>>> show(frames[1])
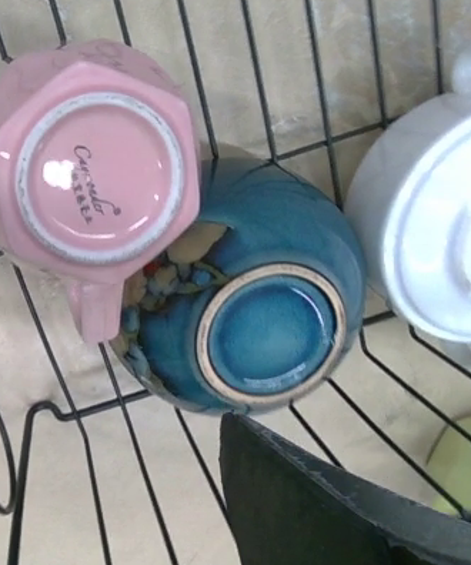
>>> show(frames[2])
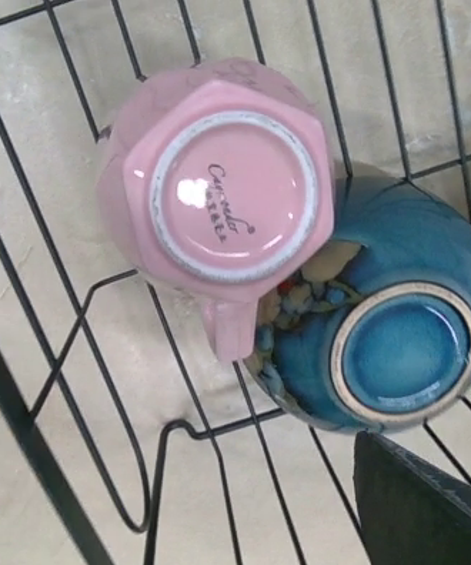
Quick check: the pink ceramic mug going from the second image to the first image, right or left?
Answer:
Left
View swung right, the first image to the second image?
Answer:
No
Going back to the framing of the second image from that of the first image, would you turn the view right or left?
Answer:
Left
